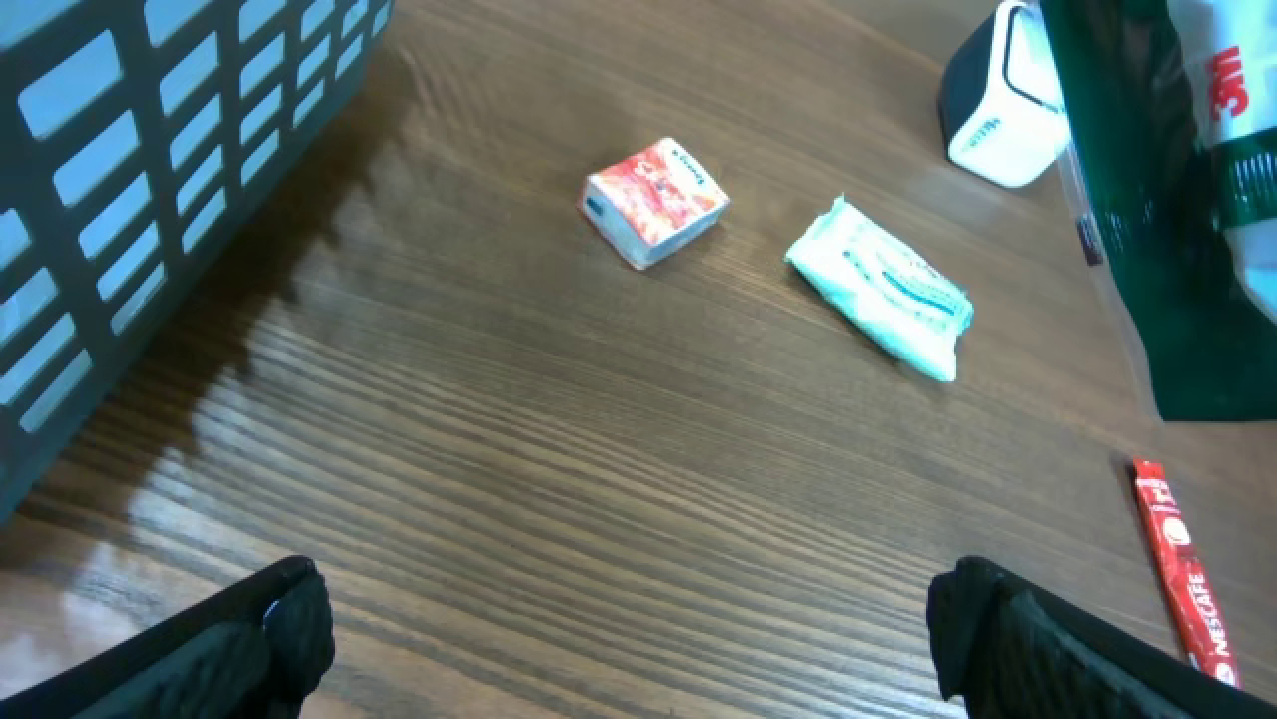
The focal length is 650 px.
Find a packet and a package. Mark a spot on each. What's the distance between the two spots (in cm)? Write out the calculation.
Packet: pixel (870, 276), depth: about 38.6 cm
Package: pixel (653, 200), depth: about 35.2 cm
Offset in the image plane: about 13.5 cm
Depth offset = 38.6 - 35.2 = 3.4 cm
Distance = sqrt(offset in the image plane^2 + depth offset^2) = sqrt(13.5^2 + 3.4^2) = 13.9 cm
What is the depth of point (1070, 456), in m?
0.422
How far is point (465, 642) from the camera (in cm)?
24.3
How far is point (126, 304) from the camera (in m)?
0.210
